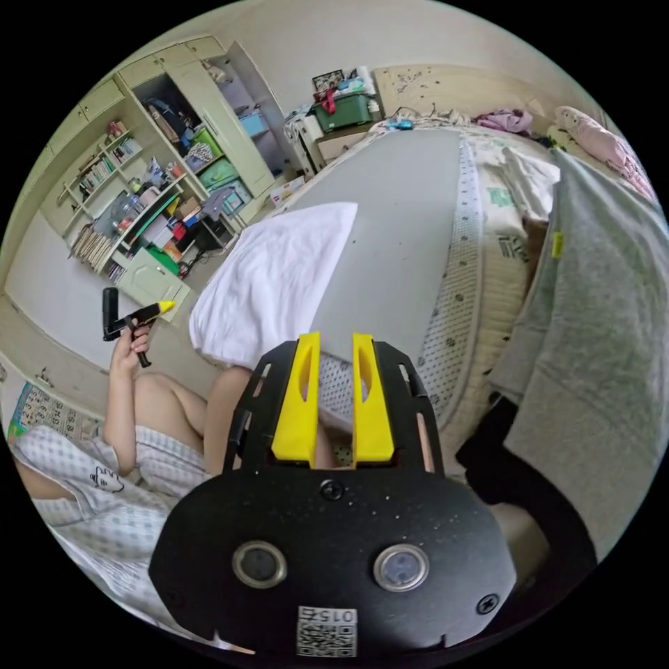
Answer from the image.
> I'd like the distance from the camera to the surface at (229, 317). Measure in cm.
Measured from the camera, the surface at (229, 317) is 33.5 centimetres away.
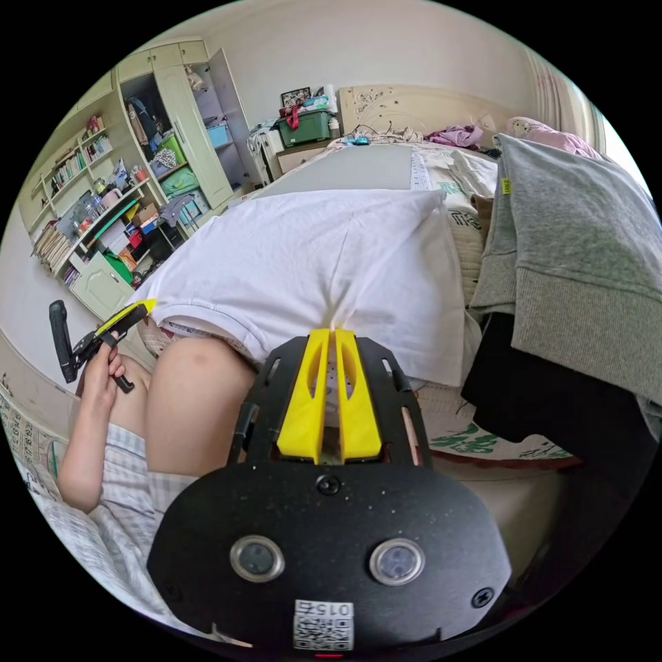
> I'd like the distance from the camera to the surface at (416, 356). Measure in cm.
Measured from the camera, the surface at (416, 356) is 16.6 centimetres away.
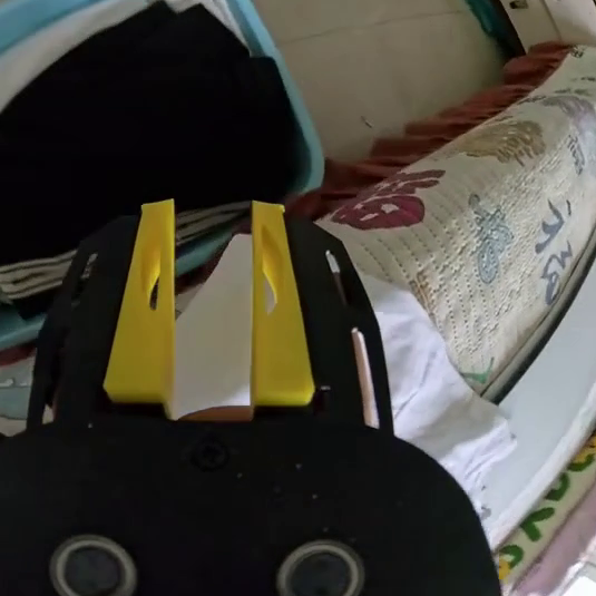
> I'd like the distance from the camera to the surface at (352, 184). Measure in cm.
Measured from the camera, the surface at (352, 184) is 40.3 centimetres away.
